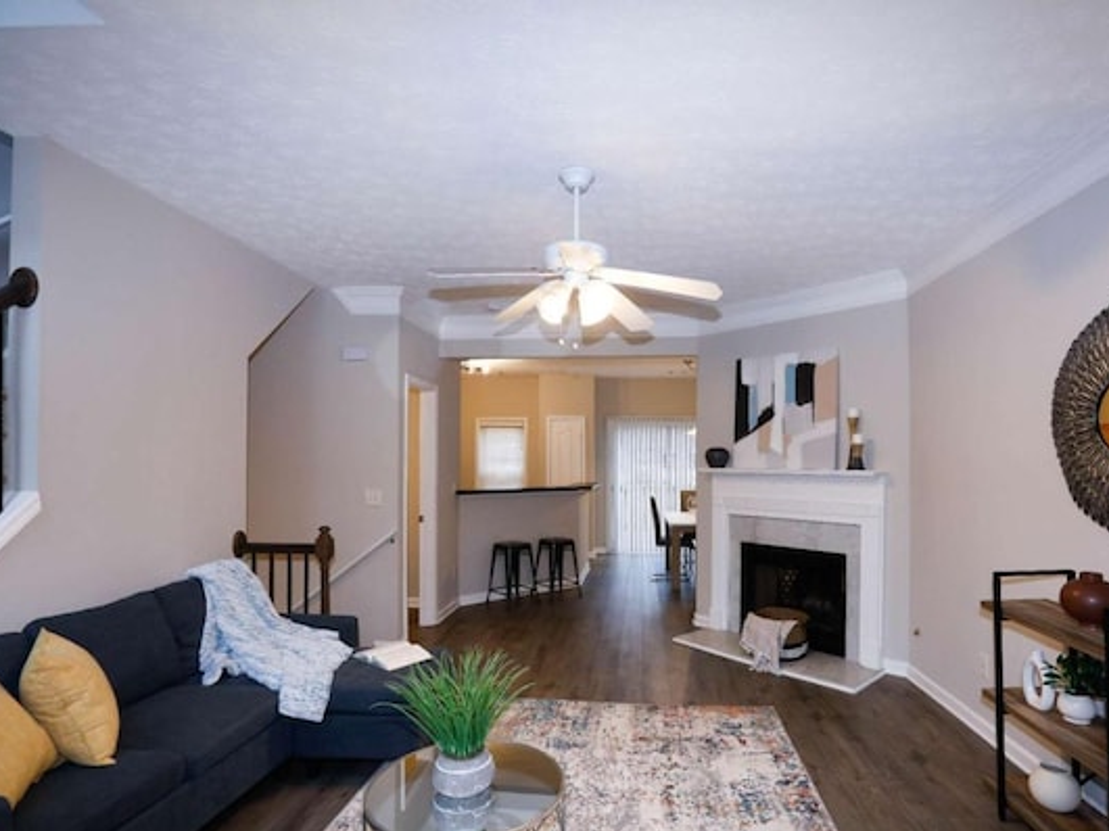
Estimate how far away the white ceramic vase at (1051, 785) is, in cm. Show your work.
Edges: (1027, 787), (1081, 787)
Physical size: about 20.4 cm
Apparent size = 1081 - 1027 = 54 px
Focal length: about 620 px
Depth = focal length * physical size / apparent size = 620 * 20.4 / 54 = 234.2 cm
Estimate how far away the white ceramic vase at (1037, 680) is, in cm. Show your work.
Edges: (1035, 649), (1044, 711)
Physical size: about 24.6 cm
Apparent size = sqrt((1044 - 1035)^2 + (711 - 649)^2) = 63 px
Depth = focal length * physical size / apparent size = 620 * 24.6 / 63 = 242.1 cm
